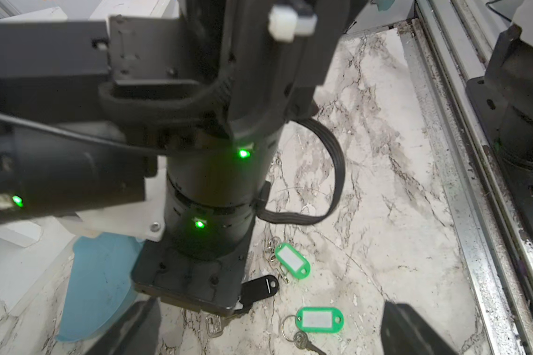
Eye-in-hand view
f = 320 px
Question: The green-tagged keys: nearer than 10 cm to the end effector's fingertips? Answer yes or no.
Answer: No

